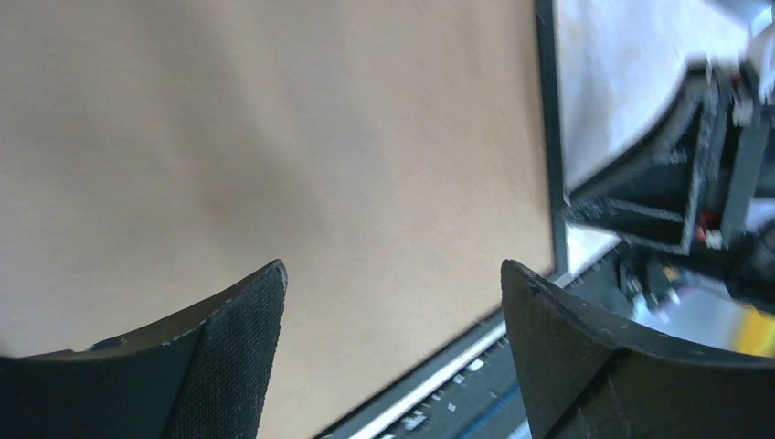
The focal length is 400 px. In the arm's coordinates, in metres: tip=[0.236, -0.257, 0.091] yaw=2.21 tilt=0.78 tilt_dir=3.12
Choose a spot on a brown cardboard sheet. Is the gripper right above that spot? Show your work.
Brown cardboard sheet: pixel (238, 133)
Going straight down, the gripper lands at: (318, 220)
Gap right in the image ≈ -0.038 m
Gap up in the image ≈ 0.048 m
Image right, in the arm's axes = (cos(yaw), sin(yaw)) = (cos(2.21), sin(2.21)) = (-0.597, 0.803)
Image up, in the arm's axes = (-sin(yaw), cos(yaw)) = (-0.803, -0.597)
Move = gap right × image right + gap up × image up = -0.038 × (-0.597, 0.803) + 0.048 × (-0.803, -0.597) = (-0.016, -0.059) m
Goal = tip + move = (0.236, -0.257) + (-0.016, -0.059) = (0.220, -0.316) m
Length of the move = √((-0.016)² + (-0.059)²) = 0.061 m
Lined up (within 0.02 m)? 0.061 ≥ 0.02, so no
